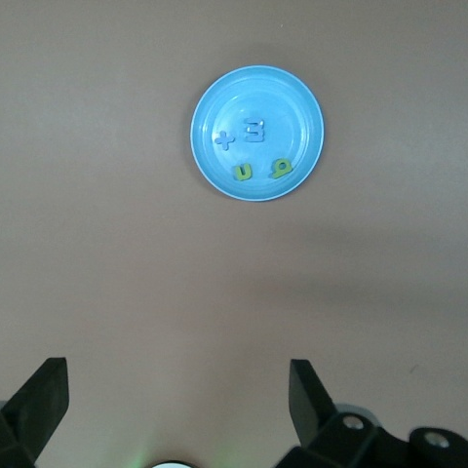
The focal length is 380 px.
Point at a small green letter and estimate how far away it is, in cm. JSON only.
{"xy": [282, 166], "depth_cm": 59.0}
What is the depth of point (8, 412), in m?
0.115
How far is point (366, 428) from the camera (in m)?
0.102
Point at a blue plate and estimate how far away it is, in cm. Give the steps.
Position in the image: (258, 127)
Edge pixels: (209, 181), (304, 85)
Apparent size = √((304 - 209)² + (181 - 85)²) = 135 px
True size ≈ 19.7 cm
Depth = focal length × true size / apparent size = 380 × 19.7 / 135 = 55.5 cm
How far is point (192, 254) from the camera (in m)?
0.633
